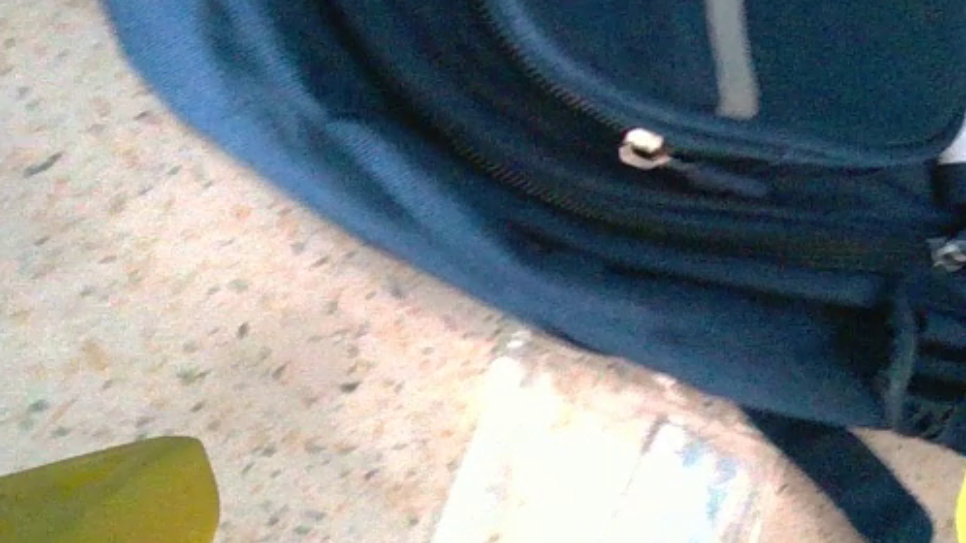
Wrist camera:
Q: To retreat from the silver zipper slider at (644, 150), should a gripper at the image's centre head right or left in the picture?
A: Left
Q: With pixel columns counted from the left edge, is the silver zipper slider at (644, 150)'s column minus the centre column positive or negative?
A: Positive
